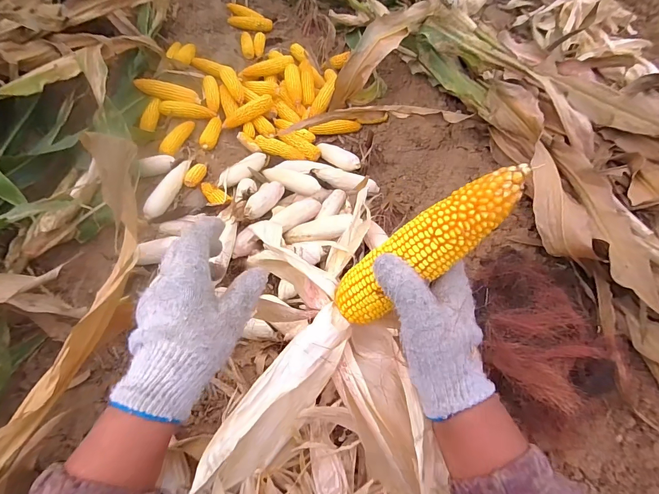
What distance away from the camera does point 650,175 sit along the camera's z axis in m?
0.85

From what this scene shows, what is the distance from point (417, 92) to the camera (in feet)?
4.19

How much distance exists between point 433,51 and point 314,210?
0.69 metres

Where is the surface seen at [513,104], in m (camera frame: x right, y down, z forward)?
(0.501, -0.389, 0.963)

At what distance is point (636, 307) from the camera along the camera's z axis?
740 mm

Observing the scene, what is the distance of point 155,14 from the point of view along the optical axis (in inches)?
56.75

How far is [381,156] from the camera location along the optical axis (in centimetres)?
118.7

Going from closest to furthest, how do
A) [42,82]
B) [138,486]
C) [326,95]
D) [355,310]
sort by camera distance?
[138,486]
[355,310]
[42,82]
[326,95]

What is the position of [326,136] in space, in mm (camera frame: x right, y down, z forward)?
(-11, -398, 1277)

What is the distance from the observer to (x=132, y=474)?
0.805 ft

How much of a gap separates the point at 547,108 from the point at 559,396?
2.401 feet

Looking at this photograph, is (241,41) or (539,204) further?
(241,41)

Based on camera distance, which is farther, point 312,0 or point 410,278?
point 312,0

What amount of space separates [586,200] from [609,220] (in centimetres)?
7.0

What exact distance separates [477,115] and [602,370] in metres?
0.74

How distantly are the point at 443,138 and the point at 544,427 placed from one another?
85.3 cm

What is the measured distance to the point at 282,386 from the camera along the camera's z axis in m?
0.32

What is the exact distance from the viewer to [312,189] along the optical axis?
1032 millimetres

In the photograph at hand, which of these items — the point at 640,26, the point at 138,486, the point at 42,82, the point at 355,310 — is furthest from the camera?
the point at 640,26

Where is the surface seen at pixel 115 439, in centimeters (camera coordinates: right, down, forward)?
(-15.0, 13.5, 24.8)

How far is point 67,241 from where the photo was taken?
878 mm

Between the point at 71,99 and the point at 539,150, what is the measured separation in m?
1.28

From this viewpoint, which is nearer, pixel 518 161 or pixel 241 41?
pixel 518 161
